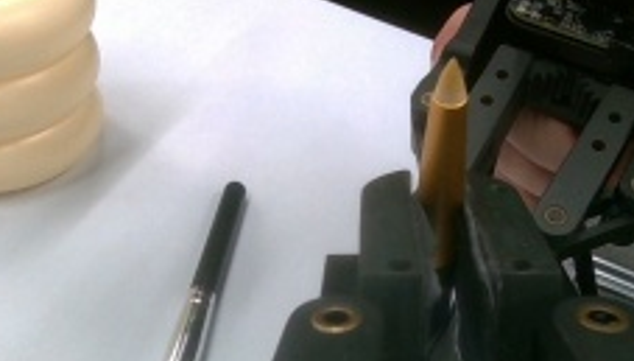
**Question:** is the spot at (275,244) nearer to camera compared to the slim pen-like stick @ (445,166)
(yes/no)
**Answer:** No.

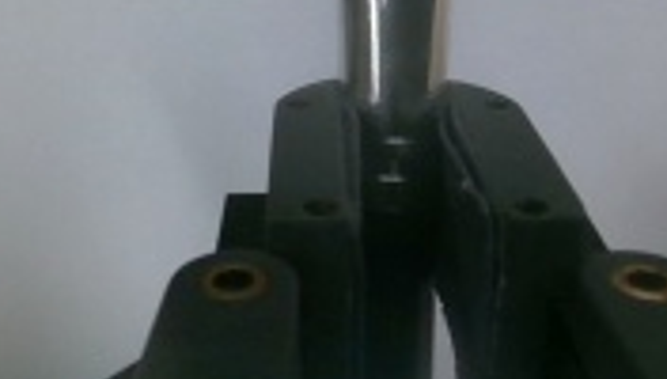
**Question:** is the spot at (286,297) nearer to camera compared to the spot at (138,278)
(yes/no)
**Answer:** Yes.

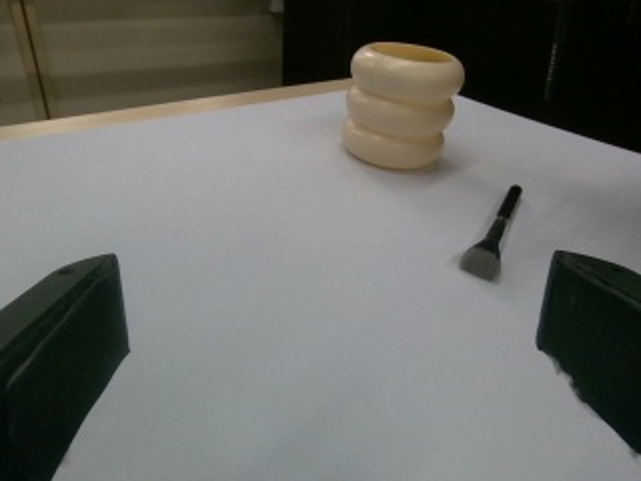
**Question:** is the table @ (493,235) nearer to camera compared to the spot at (629,455)
(yes/no)
**Answer:** No.

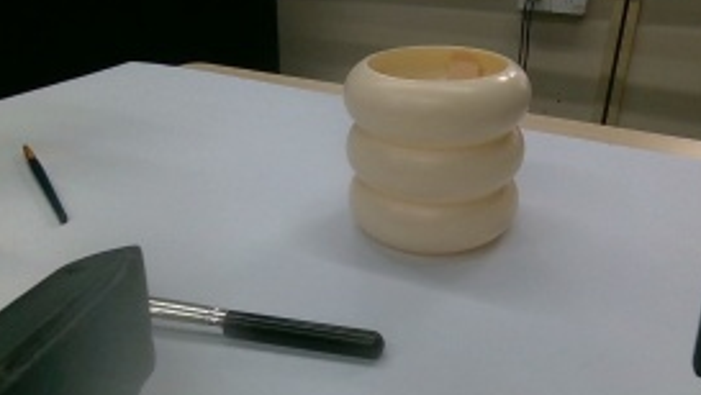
**Question:** is the spot at (83,55) nearer to camera compared to the holder @ (437,152)
(yes/no)
**Answer:** No.

